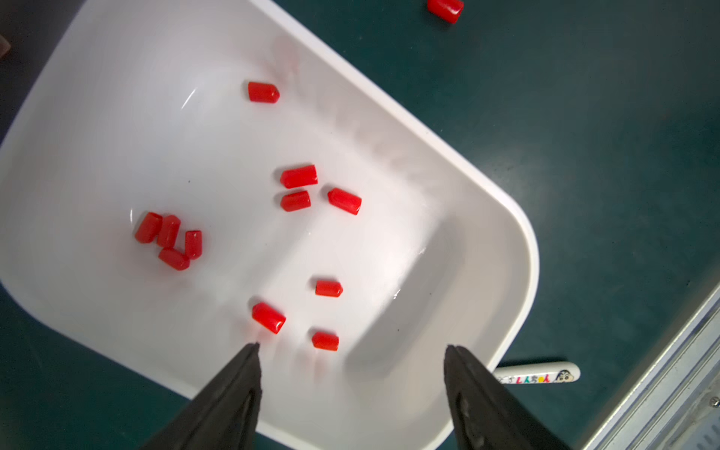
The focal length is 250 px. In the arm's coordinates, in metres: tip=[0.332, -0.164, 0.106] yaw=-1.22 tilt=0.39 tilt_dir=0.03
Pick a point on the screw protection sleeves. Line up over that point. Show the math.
Screw protection sleeves: pixel (299, 176)
Going straight down, the gripper lands at: (340, 278)
Error right in the image ≈ -0.028 m
Error up in the image ≈ 0.070 m
Image right, in the arm's axes = (cos(yaw), sin(yaw)) = (cos(-1.22), sin(-1.22)) = (0.344, -0.939)
Image up, in the arm's axes = (-sin(yaw), cos(yaw)) = (0.939, 0.344)
Move = error right * image right + error up * image up = -0.028 * (0.344, -0.939) + 0.070 * (0.939, 0.344) = (0.056, 0.050) m
New position = tip + move = (0.332, -0.164) + (0.056, 0.050) = (0.388, -0.114) m
Length of the move = sqrt(0.056^2 + 0.050^2) = 0.075 m
Lined up already (within 0.02 m)? 0.075 >= 0.02, so no
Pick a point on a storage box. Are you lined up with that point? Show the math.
Storage box: pixel (117, 117)
Going straight down, the gripper lands at: (340, 278)
Error right in the image ≈ -0.131 m
Error up in the image ≈ 0.100 m
Image right, in the arm's axes = (cos(yaw), sin(yaw)) = (cos(-1.22), sin(-1.22)) = (0.344, -0.939)
Image up, in the arm's axes = (-sin(yaw), cos(yaw)) = (0.939, 0.344)
Move = error right * image right + error up * image up = -0.131 * (0.344, -0.939) + 0.100 * (0.939, 0.344) = (0.049, 0.157) m
New position = tip + move = (0.332, -0.164) + (0.049, 0.157) = (0.381, -0.007) m
Length of the move = sqrt(0.049^2 + 0.157^2) = 0.164 m
Lined up (within 0.02 m)? 0.164 >= 0.02, so no
